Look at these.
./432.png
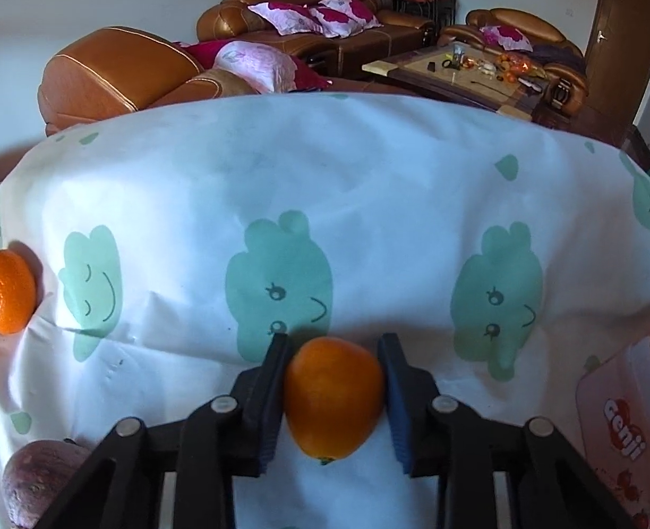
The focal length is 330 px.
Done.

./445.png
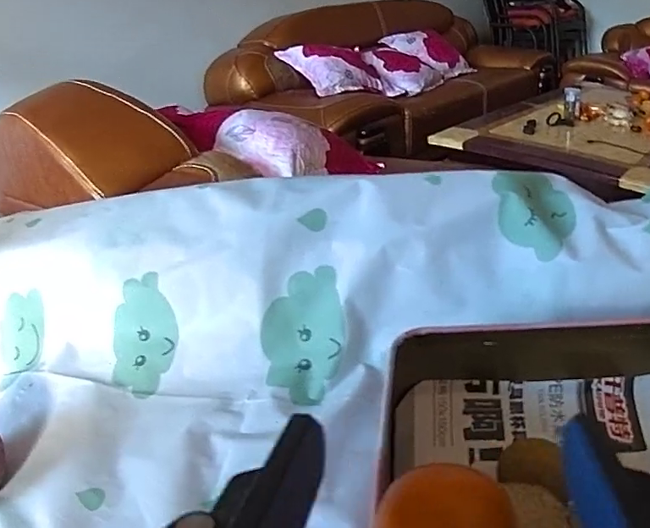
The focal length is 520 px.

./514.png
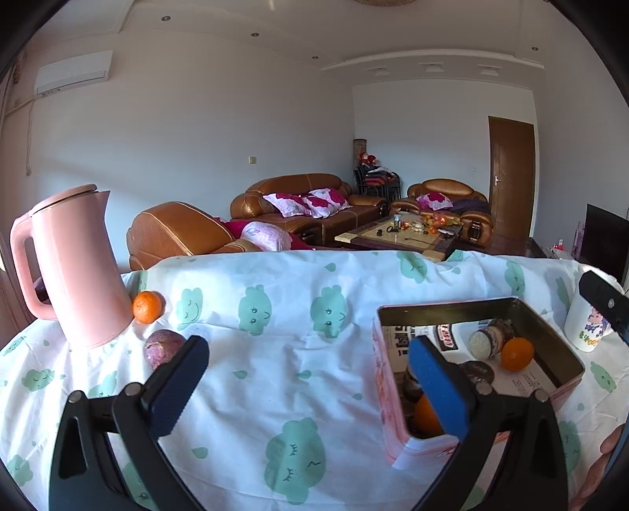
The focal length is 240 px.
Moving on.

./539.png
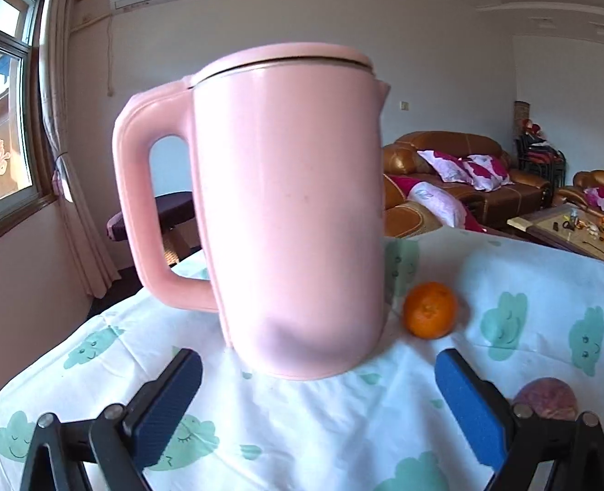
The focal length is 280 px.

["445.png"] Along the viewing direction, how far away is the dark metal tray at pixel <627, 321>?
That's 16.9 cm.
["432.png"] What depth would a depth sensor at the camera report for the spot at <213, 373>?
About 11.7 cm.
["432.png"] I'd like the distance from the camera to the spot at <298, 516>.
Maybe 8.7 cm.
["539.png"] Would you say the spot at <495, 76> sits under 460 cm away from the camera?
yes
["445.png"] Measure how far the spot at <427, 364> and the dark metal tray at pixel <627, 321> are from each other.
Roughly 7.9 cm in a straight line.
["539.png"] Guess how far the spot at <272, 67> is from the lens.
I'd say 12.2 cm.
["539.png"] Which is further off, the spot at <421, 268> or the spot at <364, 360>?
The spot at <421, 268> is more distant.
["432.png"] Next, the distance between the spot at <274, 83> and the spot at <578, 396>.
109.8 cm
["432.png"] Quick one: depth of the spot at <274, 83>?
Close to 94.1 cm.
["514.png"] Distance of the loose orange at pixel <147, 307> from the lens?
Somewhere near 28.0 cm.
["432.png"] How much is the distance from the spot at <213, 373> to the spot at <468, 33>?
Roughly 348.2 cm.
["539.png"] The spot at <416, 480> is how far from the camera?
Approximately 10.1 cm.
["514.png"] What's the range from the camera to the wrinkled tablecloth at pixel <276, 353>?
Roughly 24.0 cm from the viewpoint.
